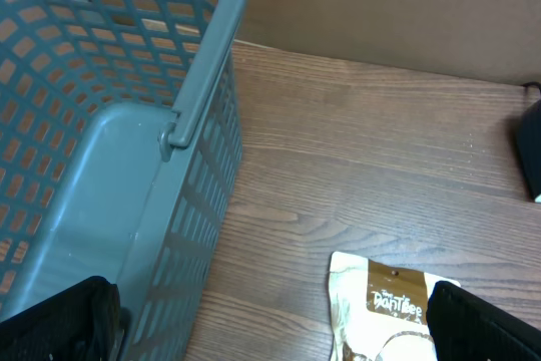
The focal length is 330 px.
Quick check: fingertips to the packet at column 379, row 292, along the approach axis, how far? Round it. 8 inches
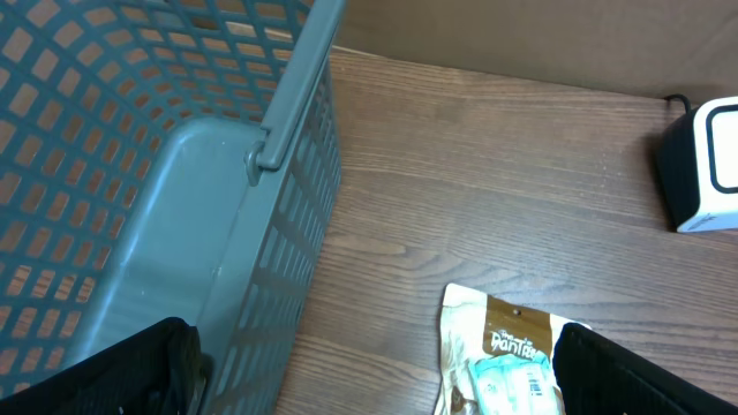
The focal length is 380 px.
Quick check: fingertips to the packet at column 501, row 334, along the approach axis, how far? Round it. 8 inches
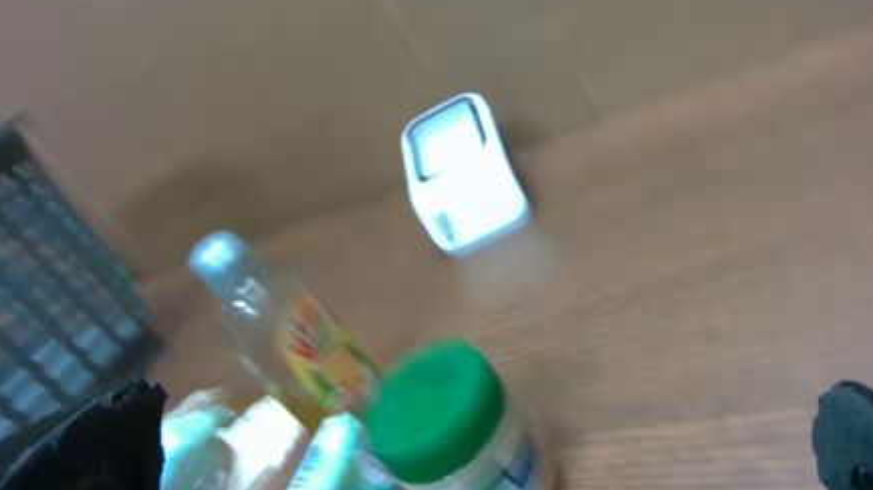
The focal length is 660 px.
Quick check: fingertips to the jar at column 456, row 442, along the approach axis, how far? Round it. 5 inches
